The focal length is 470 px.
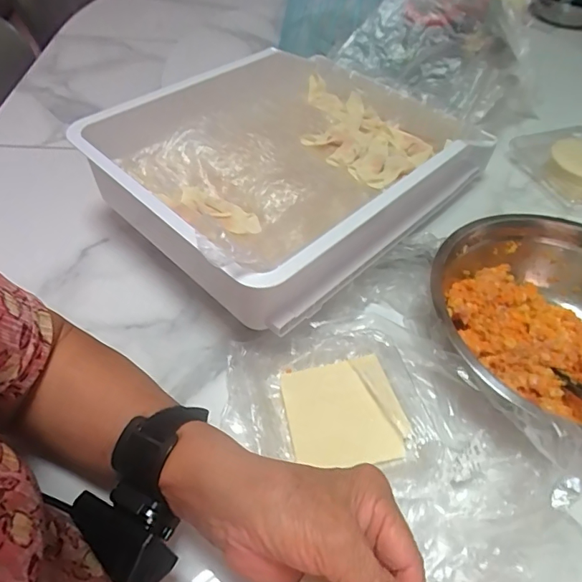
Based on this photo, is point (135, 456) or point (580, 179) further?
point (580, 179)

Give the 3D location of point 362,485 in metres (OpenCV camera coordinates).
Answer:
(0.038, 0.103, 0.246)

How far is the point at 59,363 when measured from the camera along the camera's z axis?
31.0 centimetres

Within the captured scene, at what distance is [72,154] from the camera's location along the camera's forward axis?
23.82 inches

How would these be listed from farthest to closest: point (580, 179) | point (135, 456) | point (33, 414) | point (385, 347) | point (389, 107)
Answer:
point (389, 107) > point (580, 179) > point (385, 347) > point (33, 414) > point (135, 456)

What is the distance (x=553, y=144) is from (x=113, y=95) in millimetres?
631

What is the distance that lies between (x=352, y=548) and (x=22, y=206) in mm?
618

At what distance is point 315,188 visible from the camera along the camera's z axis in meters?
0.460

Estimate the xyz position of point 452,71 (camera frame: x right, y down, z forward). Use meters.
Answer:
(0.193, -0.262, 0.556)

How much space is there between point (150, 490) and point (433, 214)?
0.370 m

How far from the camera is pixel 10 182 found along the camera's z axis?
0.626 meters

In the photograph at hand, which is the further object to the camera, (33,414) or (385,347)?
(385,347)

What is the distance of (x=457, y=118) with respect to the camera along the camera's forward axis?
522 millimetres

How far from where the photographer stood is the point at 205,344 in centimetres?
43.0

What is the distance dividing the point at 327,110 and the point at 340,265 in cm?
29.3

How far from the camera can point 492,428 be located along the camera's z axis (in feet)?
1.245

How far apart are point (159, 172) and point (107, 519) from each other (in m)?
0.335

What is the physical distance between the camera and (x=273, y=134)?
516mm

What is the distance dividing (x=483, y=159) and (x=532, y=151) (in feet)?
0.371

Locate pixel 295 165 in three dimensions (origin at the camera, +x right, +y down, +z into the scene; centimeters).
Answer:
(0.5, -13.4, 49.7)

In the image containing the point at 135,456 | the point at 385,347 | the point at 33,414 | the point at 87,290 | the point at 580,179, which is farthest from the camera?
the point at 580,179

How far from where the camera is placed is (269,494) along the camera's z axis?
22.9 centimetres

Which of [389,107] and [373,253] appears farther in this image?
[389,107]
